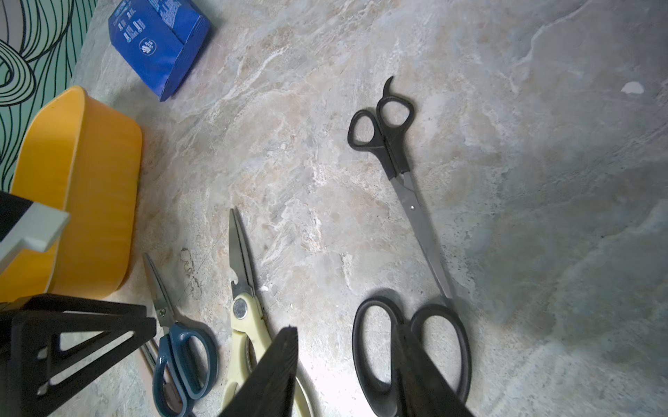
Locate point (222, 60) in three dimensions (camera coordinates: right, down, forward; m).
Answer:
(-0.134, -0.156, 0.270)

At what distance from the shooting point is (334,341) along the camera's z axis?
0.557 feet

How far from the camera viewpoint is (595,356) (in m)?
0.118

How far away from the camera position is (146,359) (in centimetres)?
24.1

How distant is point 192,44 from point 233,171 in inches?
6.59

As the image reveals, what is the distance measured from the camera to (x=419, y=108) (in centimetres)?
17.3

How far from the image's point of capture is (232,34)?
0.884 ft

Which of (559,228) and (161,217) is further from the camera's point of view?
(161,217)

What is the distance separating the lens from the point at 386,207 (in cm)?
17.1

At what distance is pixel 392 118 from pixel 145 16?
348 mm

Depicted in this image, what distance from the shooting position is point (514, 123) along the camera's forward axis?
0.485ft

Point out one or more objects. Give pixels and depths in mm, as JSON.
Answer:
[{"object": "mustard-yellow storage box", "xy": [94, 188], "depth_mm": 256}]

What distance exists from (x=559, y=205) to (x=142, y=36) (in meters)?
0.452

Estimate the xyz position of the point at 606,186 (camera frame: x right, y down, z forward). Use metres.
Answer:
(0.145, -0.010, 0.126)

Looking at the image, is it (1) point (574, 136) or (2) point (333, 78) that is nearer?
(1) point (574, 136)

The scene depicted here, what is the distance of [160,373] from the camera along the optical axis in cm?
22.3

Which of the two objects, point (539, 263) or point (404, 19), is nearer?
point (539, 263)

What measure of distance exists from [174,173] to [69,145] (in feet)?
0.745
